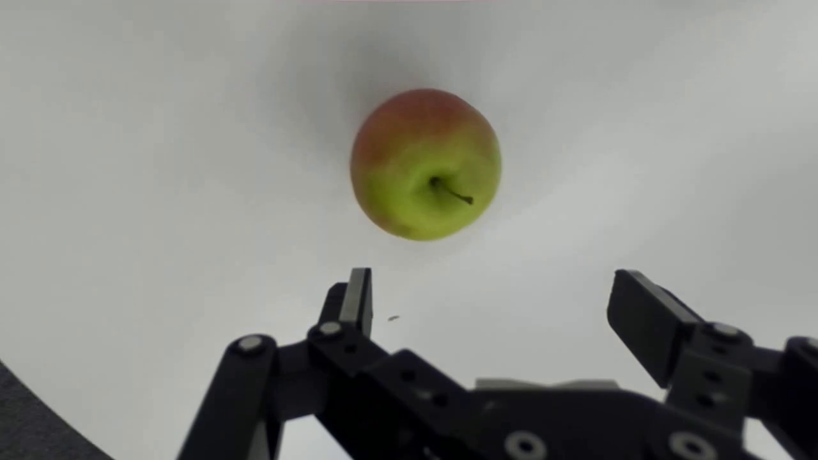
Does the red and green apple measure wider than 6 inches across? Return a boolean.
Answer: False
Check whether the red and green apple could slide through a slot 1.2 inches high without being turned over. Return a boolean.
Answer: False
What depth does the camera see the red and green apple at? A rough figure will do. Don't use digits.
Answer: Seven inches.
